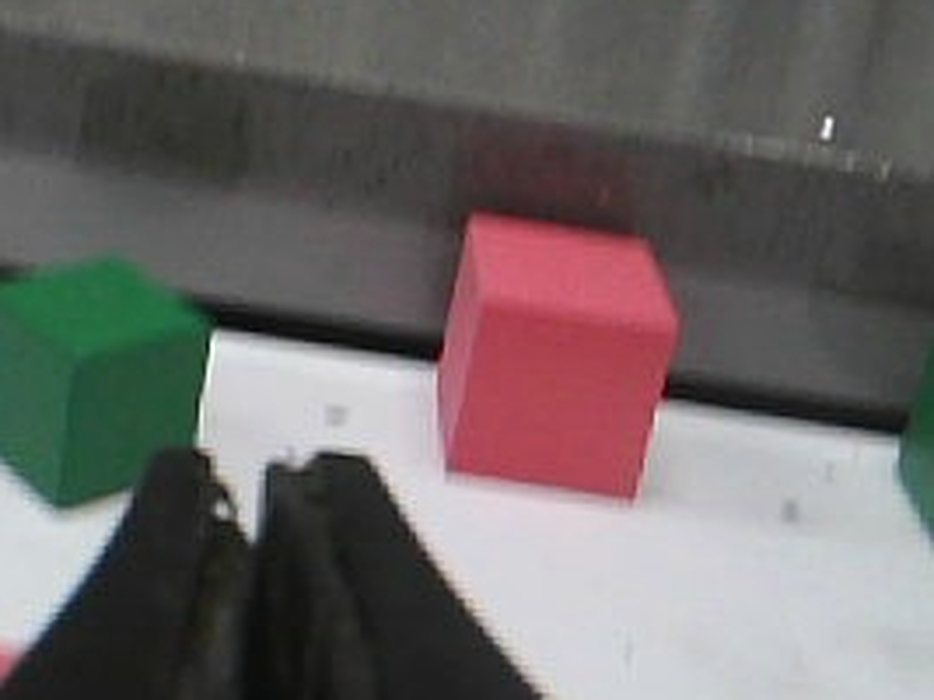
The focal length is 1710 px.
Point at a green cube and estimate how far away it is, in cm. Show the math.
Pixel: (92, 351)
Edges: (79, 500), (102, 260)
Size in pixels = √((102 − 79)² + (500 − 260)²) = 241 px
True size ≈ 7.2 cm
Distance = focal length × true size / size in pixels = 1710 × 7.2 / 241 = 51.1 cm
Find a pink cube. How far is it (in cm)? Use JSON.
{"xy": [561, 316], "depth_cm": 51.0}
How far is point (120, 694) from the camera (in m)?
0.085
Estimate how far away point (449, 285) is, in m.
0.592
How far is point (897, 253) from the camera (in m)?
0.574
